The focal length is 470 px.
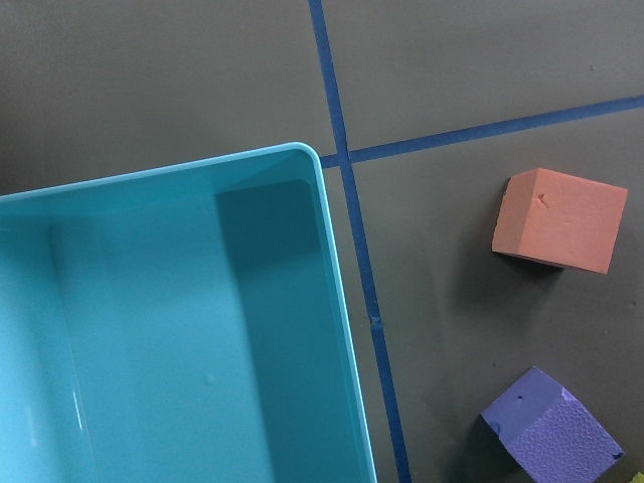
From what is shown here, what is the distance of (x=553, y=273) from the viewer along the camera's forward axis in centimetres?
37.8

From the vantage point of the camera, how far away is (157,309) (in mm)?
383

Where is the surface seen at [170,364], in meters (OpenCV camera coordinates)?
(-0.125, 0.099, 0.385)

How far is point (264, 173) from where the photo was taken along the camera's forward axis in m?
0.33

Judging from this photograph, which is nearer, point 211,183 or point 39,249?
point 211,183

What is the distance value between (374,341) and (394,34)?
247 mm

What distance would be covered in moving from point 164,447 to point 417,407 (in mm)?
212

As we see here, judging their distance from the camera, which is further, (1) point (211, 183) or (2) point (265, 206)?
(2) point (265, 206)

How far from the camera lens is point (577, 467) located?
0.33 m

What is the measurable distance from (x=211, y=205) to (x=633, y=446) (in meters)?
0.40

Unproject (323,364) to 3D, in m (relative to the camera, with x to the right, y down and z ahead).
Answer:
(0.001, 0.099, 0.383)

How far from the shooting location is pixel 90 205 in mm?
342

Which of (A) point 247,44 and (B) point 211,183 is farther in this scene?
(A) point 247,44

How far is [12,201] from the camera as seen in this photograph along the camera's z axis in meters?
0.28

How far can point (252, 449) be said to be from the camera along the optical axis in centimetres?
38.7

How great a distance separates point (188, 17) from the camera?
373 mm

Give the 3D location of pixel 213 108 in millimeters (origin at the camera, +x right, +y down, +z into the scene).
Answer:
(-87, -109, 376)

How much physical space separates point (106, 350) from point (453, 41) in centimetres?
37.6

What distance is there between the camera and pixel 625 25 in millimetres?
368

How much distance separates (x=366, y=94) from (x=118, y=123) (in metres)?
0.20

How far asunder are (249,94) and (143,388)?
0.26m
